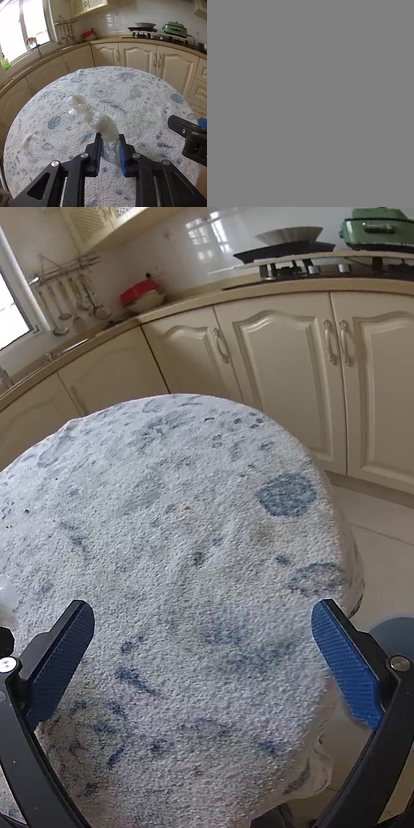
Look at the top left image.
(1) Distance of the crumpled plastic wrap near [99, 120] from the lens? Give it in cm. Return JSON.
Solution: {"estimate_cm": 11.3}
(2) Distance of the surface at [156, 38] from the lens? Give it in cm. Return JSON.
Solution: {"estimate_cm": 74.0}
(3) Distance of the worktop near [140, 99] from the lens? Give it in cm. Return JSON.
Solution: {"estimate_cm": 23.0}
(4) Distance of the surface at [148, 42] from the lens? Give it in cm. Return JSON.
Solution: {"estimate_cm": 69.3}
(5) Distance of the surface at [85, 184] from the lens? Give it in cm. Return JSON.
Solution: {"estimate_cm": 10.9}
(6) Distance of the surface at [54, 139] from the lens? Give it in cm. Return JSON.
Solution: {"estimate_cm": 18.3}
